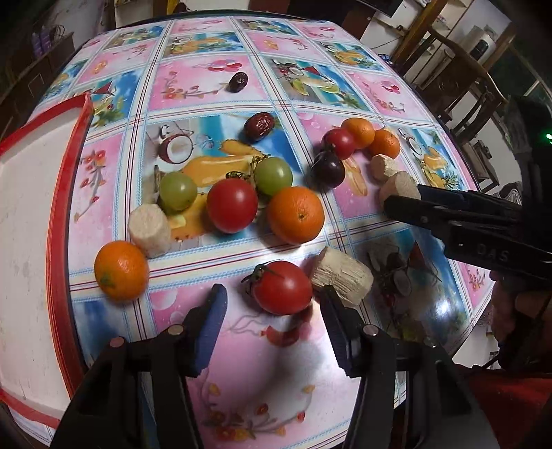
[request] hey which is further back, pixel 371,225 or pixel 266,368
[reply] pixel 371,225
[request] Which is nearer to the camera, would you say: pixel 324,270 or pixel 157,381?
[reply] pixel 157,381
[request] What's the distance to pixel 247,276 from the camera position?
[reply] 12.8 cm
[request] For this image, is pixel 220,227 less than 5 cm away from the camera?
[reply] nope
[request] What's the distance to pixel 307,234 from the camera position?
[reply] 12.2 cm
